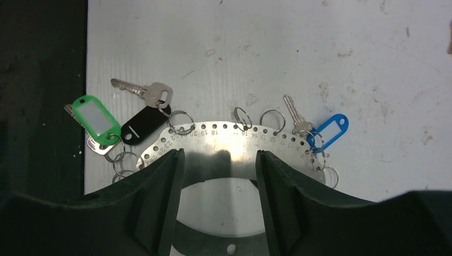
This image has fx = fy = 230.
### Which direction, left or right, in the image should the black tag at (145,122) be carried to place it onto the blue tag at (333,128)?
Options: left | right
right

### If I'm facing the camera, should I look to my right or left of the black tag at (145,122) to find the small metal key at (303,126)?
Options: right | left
left

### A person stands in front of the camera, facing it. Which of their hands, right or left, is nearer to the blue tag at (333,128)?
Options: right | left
left

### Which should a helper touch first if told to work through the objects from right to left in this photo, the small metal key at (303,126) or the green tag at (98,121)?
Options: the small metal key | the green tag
the small metal key

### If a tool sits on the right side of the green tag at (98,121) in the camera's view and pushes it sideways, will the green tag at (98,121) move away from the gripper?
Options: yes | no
yes

